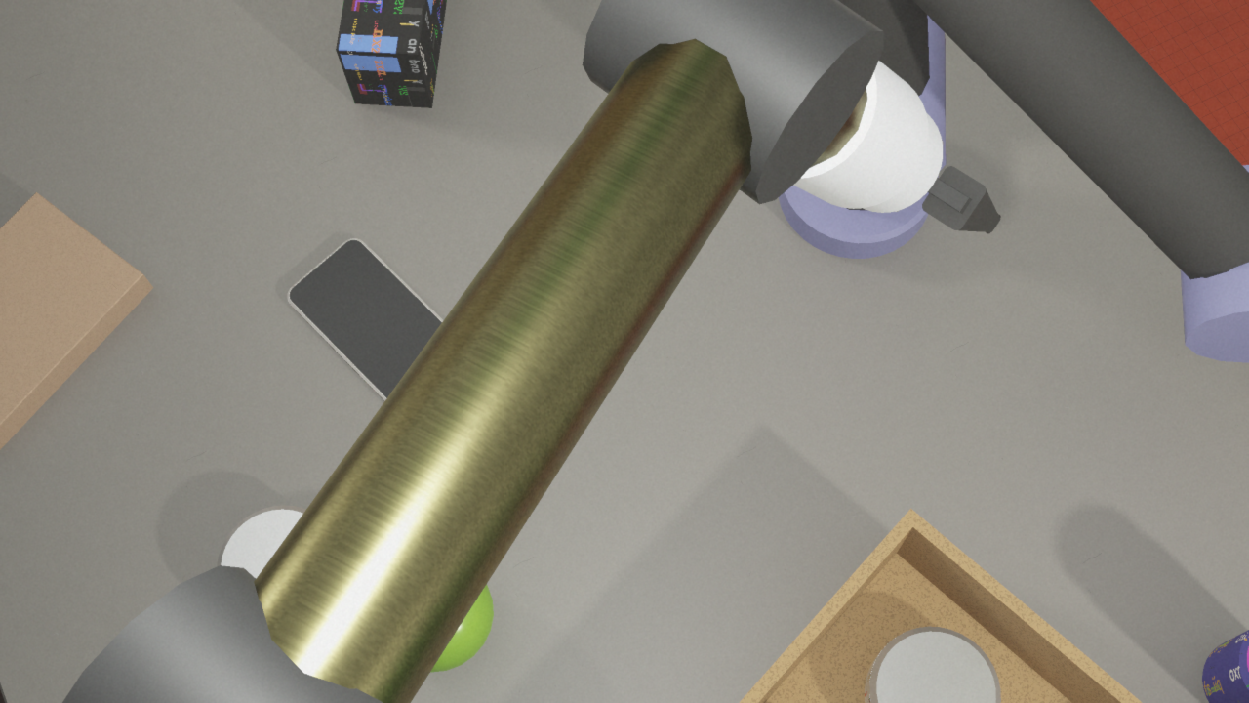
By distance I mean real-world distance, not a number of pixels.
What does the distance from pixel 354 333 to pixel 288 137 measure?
17.9 centimetres

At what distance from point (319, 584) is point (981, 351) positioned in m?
0.763

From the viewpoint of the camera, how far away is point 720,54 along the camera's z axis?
21.75 inches

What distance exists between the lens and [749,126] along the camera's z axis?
0.553 meters

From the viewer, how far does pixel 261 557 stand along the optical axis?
3.410 ft

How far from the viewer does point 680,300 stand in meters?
1.139

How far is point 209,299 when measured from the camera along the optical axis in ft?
3.760

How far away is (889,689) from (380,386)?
41.4 centimetres

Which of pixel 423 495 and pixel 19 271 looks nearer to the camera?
pixel 423 495

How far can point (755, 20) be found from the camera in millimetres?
552

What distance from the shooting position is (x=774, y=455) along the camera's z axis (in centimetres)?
109.5

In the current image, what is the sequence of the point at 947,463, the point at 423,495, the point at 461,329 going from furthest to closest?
the point at 947,463 → the point at 461,329 → the point at 423,495

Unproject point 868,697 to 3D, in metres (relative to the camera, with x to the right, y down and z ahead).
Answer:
(0.160, 0.226, 1.006)

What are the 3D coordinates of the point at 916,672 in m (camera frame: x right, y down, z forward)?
(0.190, 0.208, 1.002)

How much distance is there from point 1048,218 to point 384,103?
1.689ft

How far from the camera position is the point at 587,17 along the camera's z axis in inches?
48.34

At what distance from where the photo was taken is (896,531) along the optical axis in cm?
99.7

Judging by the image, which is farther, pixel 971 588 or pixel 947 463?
pixel 947 463

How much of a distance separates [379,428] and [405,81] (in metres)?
0.727

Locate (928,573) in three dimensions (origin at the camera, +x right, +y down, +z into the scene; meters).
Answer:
(0.207, 0.151, 1.047)

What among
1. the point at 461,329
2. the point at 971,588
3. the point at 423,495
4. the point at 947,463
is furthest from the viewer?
the point at 947,463

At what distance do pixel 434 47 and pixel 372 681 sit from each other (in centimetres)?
82.5
